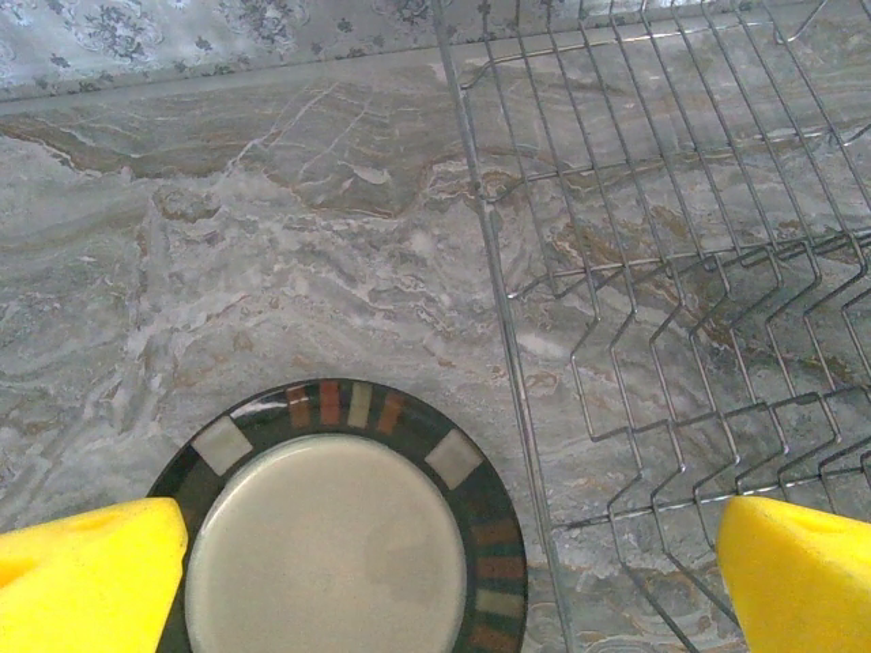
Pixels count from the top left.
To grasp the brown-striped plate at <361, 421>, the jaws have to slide left.
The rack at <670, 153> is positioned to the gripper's right.
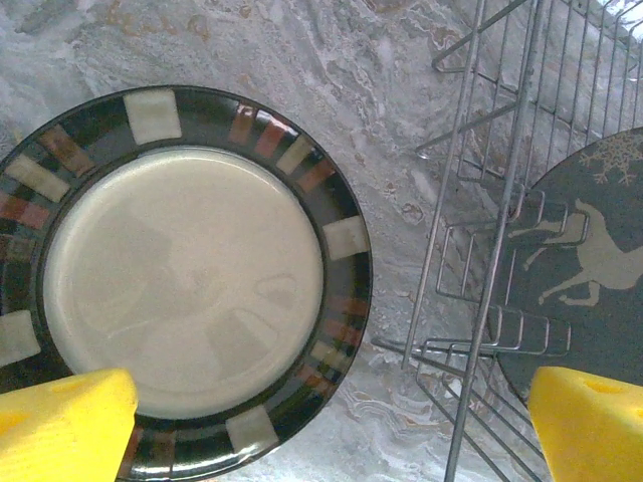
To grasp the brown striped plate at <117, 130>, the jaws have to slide left.
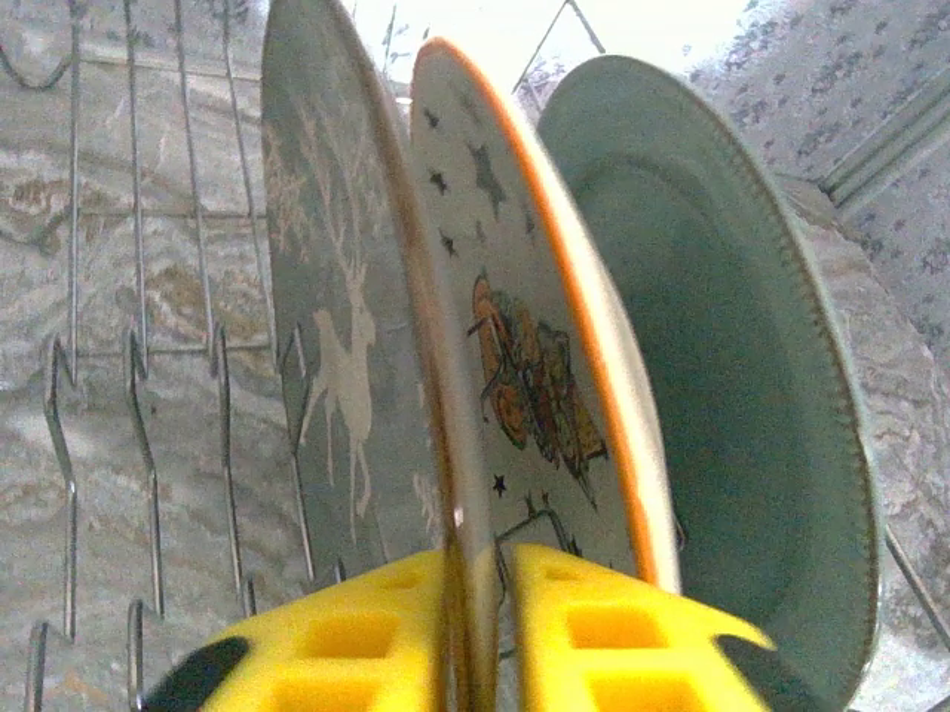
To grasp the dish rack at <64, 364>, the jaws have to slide left.
